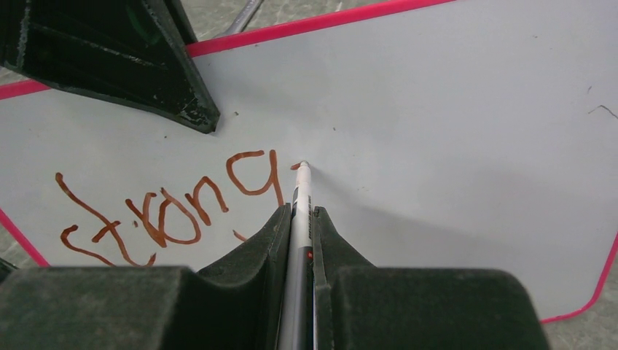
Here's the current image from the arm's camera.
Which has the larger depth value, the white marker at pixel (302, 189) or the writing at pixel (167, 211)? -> the writing
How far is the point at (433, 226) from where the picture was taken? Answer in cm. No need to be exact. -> ~22 cm
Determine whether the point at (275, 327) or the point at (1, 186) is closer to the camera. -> the point at (275, 327)
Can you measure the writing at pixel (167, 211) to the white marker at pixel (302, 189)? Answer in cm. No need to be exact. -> ~9 cm
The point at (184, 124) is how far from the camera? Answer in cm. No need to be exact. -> ~16 cm
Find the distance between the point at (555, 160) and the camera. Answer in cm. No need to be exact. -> ~21 cm
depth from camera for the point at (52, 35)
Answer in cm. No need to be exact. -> ~12 cm
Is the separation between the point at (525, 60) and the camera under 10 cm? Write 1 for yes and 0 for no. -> 0
